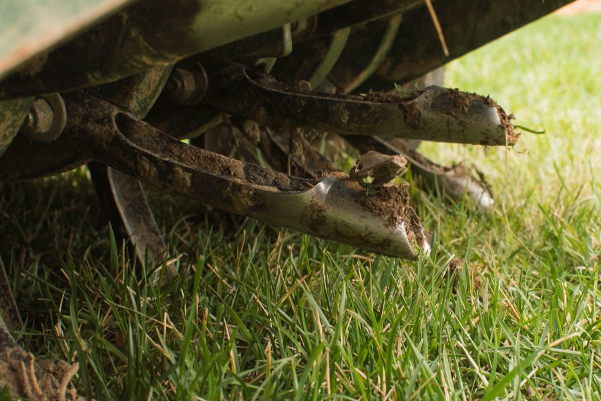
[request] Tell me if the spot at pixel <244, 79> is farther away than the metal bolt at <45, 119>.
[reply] Yes.
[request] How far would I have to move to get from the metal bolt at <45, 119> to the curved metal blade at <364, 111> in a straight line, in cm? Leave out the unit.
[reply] 13.6
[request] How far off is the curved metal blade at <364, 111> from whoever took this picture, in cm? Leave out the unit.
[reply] 51.9
